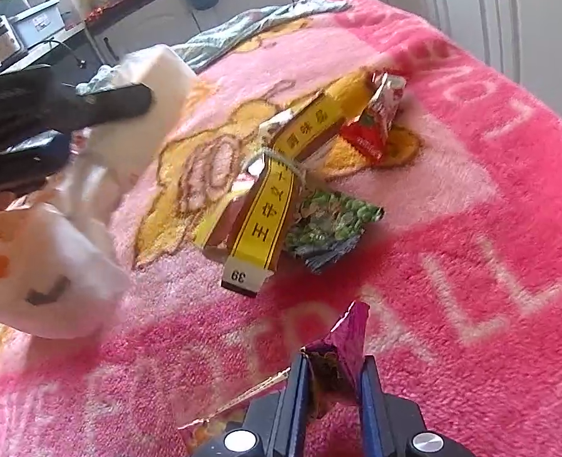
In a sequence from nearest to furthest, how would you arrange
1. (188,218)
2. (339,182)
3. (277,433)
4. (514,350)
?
(277,433), (514,350), (339,182), (188,218)

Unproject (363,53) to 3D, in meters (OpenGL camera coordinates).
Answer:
(0.077, 0.179, -0.354)

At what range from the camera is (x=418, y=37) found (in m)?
0.315

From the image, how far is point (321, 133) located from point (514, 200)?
0.368ft

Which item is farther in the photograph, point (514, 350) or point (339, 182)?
point (339, 182)

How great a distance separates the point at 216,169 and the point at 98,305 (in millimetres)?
178

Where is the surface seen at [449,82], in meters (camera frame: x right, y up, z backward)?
(0.127, 0.118, -0.265)

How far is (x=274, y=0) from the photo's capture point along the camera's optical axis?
1447mm

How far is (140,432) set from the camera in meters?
0.153

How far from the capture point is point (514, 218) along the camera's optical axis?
0.521 feet

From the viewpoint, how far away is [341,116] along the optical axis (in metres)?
0.219

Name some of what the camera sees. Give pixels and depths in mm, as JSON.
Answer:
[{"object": "yellow-banded carton", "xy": [268, 211], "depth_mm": 171}, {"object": "green pea packet", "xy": [329, 228], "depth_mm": 185}, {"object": "red crumpled wrapper", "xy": [373, 125], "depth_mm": 224}]

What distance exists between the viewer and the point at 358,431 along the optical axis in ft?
0.399

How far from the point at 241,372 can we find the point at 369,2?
549 millimetres

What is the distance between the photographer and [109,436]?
0.156 meters

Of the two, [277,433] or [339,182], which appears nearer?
[277,433]

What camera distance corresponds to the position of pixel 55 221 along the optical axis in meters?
0.117

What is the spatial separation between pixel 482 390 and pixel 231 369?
0.105m
